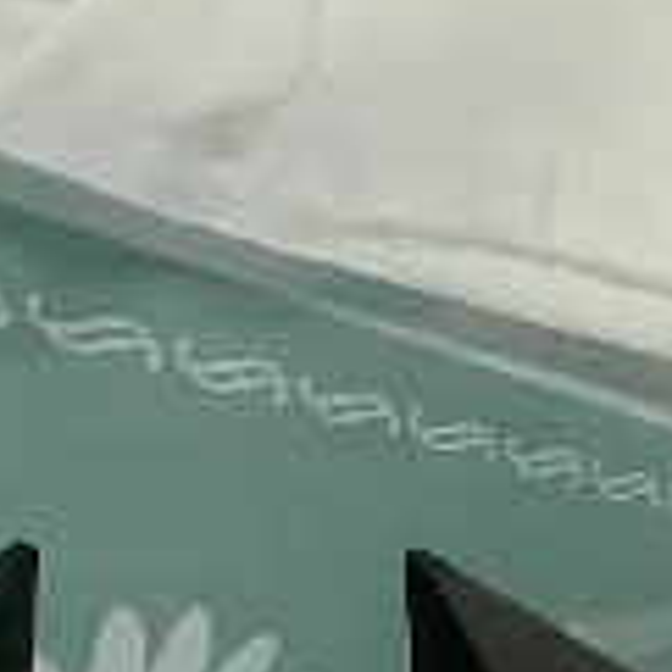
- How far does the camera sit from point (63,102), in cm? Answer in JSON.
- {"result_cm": 25.3}
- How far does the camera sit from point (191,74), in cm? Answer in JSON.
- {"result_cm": 26.8}
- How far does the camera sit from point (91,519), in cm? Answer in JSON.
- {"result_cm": 27.5}
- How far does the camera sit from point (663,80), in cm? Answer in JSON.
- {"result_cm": 35.0}
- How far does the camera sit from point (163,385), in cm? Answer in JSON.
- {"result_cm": 27.9}
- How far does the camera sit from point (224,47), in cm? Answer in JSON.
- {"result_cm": 27.1}
